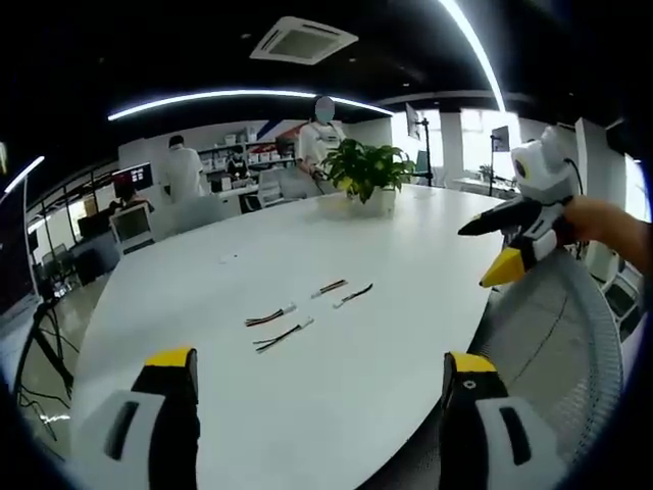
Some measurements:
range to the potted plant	78.3 centimeters
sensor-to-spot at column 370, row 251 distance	55.6 centimeters
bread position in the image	not in this picture
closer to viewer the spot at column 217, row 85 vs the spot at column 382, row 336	the spot at column 382, row 336
